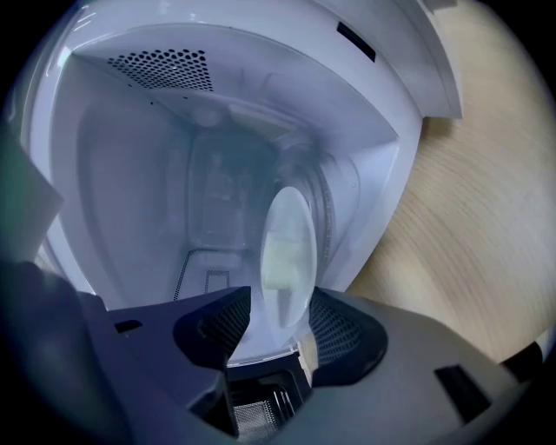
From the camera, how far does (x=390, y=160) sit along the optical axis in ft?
0.202

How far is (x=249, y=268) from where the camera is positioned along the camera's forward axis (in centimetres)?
32.0

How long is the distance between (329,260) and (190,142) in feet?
0.974

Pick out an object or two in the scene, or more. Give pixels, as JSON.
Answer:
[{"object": "white plate", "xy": [291, 248]}, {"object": "white microwave", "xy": [131, 175]}]

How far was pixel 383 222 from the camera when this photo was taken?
0.081 meters

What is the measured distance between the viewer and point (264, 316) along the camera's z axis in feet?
0.641

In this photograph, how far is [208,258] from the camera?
30.6 cm

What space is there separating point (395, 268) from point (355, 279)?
0.044 m

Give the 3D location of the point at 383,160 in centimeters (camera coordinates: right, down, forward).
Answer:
(6.5, -4.0, 6.5)

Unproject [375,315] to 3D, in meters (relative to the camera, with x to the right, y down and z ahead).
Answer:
(0.047, 0.045, 0.047)

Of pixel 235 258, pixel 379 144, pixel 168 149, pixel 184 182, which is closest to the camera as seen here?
pixel 379 144

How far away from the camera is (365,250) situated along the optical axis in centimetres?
9.1

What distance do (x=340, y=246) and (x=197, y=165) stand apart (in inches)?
11.24

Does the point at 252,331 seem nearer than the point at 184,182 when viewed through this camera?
Yes

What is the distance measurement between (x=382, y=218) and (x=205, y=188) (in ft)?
0.994

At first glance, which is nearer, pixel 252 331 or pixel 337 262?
pixel 337 262

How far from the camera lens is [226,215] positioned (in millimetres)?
307

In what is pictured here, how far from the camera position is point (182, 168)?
0.695 ft
